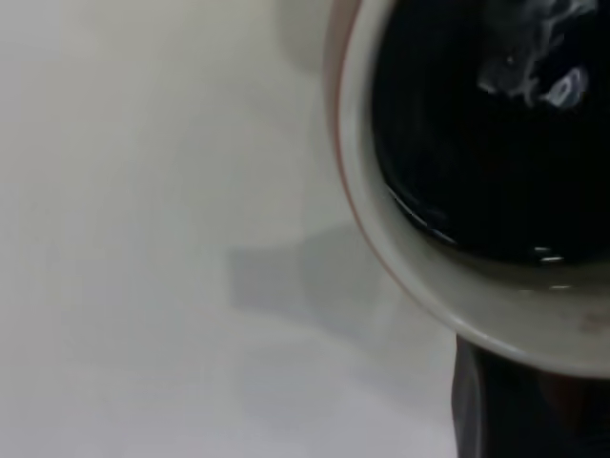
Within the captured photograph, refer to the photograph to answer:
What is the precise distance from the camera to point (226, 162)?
201 mm

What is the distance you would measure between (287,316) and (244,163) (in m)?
0.06

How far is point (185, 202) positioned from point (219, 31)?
6.0 centimetres

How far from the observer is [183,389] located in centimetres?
23.7

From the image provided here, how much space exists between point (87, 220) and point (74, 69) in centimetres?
5.4

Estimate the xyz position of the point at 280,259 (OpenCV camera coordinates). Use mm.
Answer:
(-11, 8, 210)

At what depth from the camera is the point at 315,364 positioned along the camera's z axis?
223 millimetres

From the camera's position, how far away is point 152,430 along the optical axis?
0.811 ft

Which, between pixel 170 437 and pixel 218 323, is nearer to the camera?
pixel 218 323

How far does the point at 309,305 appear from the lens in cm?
21.5

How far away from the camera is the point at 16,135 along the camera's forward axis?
0.21 meters

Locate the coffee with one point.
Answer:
(486, 143)

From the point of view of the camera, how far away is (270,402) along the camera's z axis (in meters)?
0.23

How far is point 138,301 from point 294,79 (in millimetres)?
104

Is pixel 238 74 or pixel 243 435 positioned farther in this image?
pixel 243 435

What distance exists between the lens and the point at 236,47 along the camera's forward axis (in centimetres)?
18.7

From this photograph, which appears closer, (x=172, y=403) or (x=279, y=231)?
(x=279, y=231)

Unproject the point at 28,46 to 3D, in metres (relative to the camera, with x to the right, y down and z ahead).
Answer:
(-0.095, -0.064, 0.198)
